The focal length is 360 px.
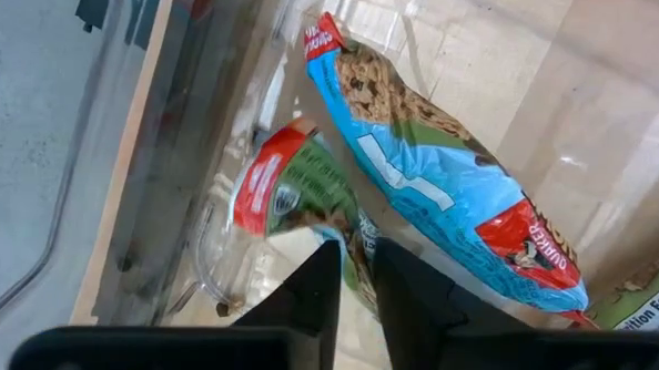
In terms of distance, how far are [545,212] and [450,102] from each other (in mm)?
55

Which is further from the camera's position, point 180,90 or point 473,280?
point 473,280

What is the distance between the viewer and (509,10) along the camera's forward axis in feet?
0.387

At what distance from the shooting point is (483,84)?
0.404 feet

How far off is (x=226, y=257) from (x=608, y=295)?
146 millimetres

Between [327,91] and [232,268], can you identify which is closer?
[327,91]

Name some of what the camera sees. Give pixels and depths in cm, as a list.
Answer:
- red-and-green bar (290, 194): 9.3 cm
- blue bar (445, 178): 10.2 cm

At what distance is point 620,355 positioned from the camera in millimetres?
34

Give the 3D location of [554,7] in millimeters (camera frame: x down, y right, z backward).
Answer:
(-58, 73, -117)

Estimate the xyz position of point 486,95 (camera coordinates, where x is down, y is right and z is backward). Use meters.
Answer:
(-0.031, 0.054, -0.124)

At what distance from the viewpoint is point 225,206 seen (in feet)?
0.424

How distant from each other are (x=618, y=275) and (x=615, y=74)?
0.076 meters

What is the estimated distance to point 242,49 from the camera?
0.378ft

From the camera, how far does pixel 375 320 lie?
14.0 centimetres

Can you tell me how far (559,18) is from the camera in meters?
0.118

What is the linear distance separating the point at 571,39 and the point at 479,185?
0.211ft

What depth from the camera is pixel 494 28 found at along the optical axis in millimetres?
119

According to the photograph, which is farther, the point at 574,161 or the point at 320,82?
the point at 574,161
